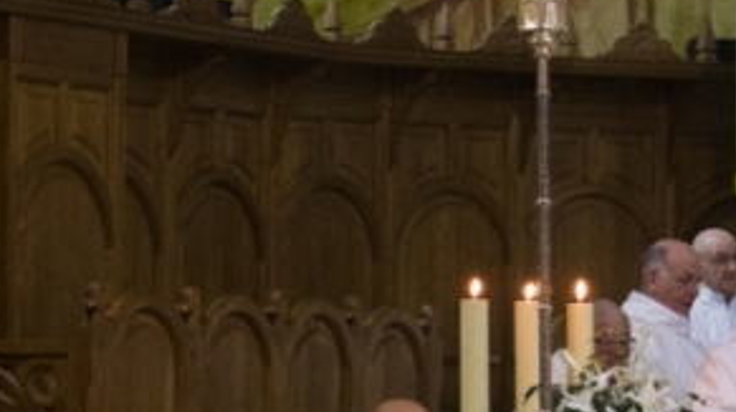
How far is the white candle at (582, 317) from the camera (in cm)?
1438.5
